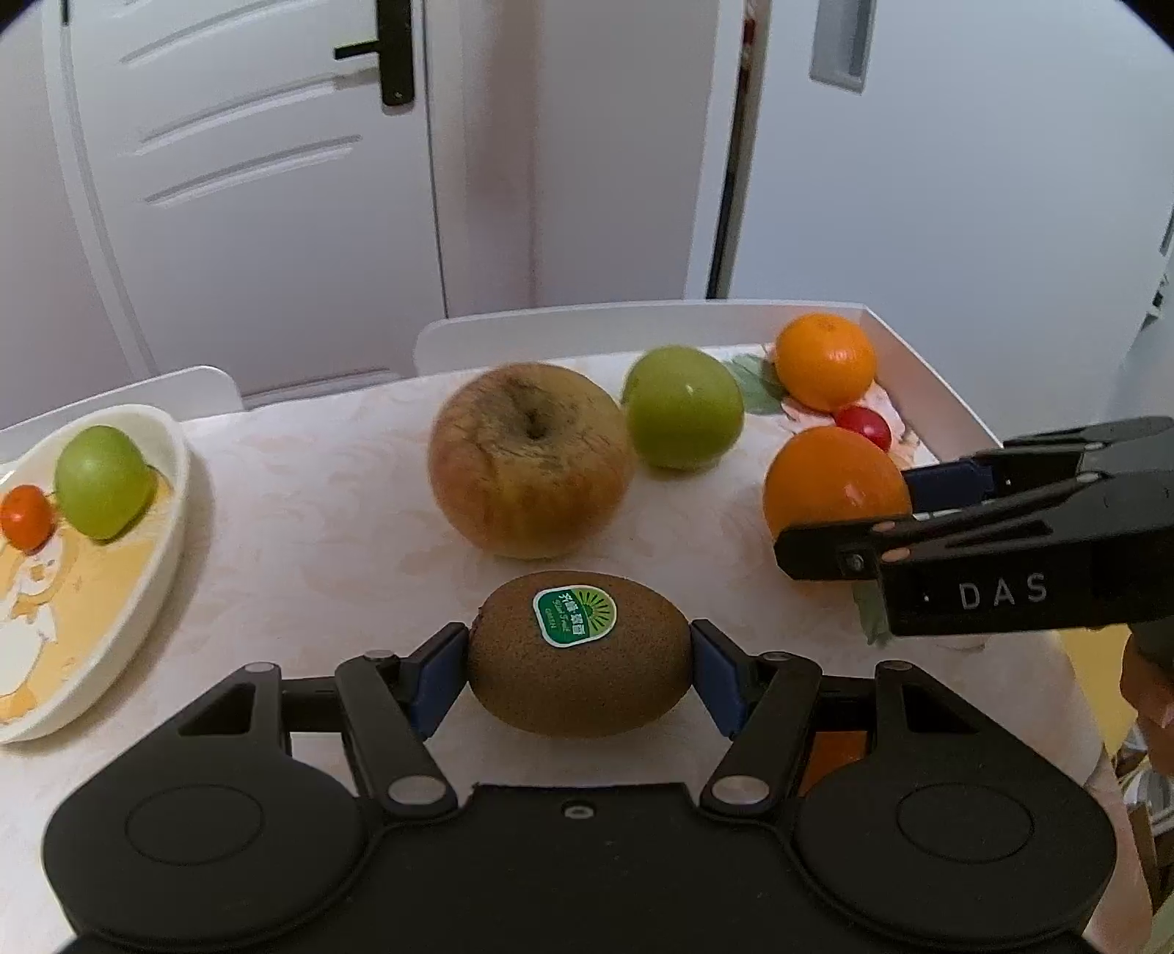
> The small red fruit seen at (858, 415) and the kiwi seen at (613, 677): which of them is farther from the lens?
small red fruit
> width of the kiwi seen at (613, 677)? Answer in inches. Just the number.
2.2
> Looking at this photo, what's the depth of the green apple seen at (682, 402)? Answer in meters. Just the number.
0.213
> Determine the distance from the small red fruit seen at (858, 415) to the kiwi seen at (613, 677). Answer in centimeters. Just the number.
19.6
